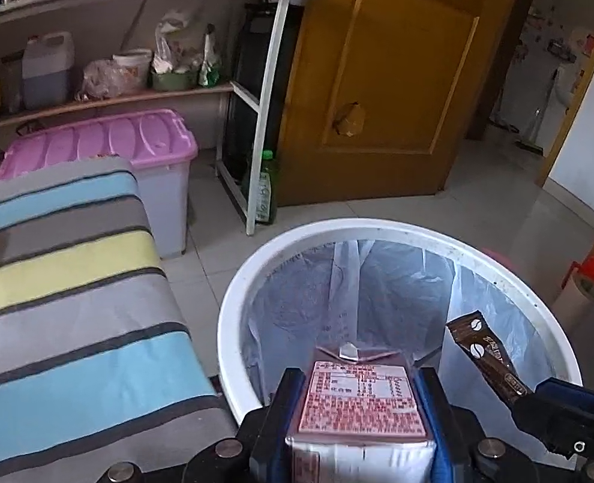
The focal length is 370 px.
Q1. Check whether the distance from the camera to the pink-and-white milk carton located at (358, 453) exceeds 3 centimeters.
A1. yes

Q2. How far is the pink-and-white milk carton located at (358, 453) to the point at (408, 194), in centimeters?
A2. 153.4 centimeters

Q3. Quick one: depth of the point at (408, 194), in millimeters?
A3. 1518 millimeters

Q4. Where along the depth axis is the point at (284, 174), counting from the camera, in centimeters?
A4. 120.3 centimeters

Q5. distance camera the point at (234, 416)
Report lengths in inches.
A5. 6.2 inches

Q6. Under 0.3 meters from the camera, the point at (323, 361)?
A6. yes

